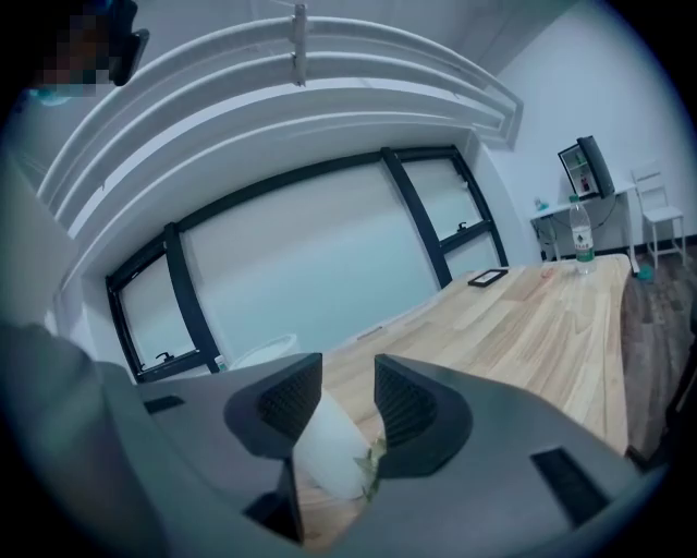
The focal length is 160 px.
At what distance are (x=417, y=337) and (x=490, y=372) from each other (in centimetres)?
26.3

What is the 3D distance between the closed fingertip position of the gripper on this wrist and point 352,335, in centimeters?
99.8

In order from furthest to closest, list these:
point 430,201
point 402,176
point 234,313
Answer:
point 430,201
point 402,176
point 234,313

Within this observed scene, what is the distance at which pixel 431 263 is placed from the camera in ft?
3.873

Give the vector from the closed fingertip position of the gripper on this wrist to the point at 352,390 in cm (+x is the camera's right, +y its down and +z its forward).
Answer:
(1.4, 23.8, 25.8)

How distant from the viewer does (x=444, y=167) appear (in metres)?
1.310

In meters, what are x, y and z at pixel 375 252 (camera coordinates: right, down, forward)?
(0.177, -0.159, 1.108)

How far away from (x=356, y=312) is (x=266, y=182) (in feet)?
3.461

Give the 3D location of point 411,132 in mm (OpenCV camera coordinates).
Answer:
(466, -1081, 963)

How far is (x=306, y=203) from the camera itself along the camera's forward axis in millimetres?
1030

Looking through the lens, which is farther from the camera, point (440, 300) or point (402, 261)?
point (402, 261)

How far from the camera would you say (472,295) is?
0.553 m

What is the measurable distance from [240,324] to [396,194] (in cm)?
144.0

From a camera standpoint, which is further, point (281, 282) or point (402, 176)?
point (402, 176)

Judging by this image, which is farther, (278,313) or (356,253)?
(356,253)

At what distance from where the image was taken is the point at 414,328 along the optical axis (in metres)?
0.544

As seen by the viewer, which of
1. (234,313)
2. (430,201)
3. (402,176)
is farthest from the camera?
(430,201)

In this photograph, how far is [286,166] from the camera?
0.907 m

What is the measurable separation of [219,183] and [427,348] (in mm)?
1276

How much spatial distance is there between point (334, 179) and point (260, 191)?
1.701ft

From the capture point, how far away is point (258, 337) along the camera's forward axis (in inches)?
36.39

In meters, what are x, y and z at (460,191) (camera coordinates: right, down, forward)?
(1.090, -0.829, 1.332)

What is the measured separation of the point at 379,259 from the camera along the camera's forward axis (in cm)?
111.1

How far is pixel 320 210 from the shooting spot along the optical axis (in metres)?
1.047

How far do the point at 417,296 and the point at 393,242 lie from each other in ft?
1.440

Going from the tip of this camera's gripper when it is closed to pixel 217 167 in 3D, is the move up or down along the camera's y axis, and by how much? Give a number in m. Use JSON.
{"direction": "up", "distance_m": 0.624}

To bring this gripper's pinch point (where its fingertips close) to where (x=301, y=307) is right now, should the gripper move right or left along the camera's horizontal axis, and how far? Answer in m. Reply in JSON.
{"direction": "left", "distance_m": 0.294}
